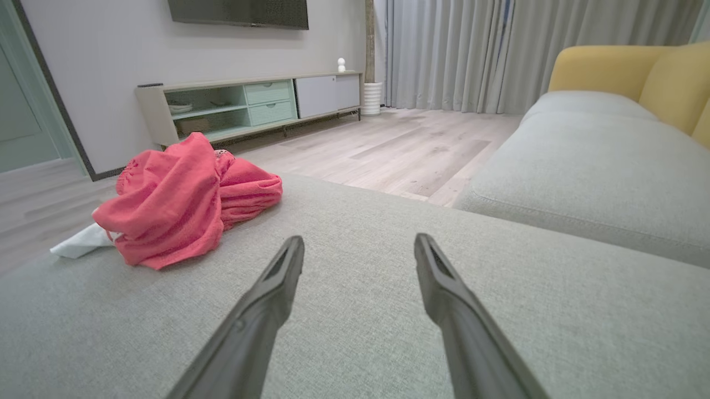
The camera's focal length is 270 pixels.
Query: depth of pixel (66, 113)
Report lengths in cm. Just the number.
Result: 151
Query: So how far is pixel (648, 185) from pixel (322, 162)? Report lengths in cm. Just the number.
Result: 157
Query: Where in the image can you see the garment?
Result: (182, 204)
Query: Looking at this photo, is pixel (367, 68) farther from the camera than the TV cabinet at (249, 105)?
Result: Yes
